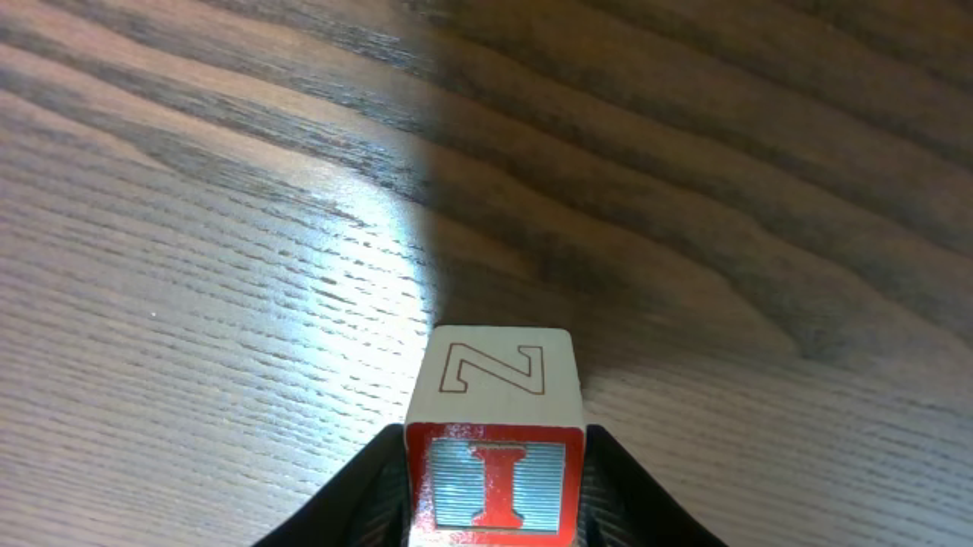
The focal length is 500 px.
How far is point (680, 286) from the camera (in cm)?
9.9
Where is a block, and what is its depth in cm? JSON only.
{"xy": [494, 418], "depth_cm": 8.0}
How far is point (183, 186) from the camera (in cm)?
9.5
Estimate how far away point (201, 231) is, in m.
0.099
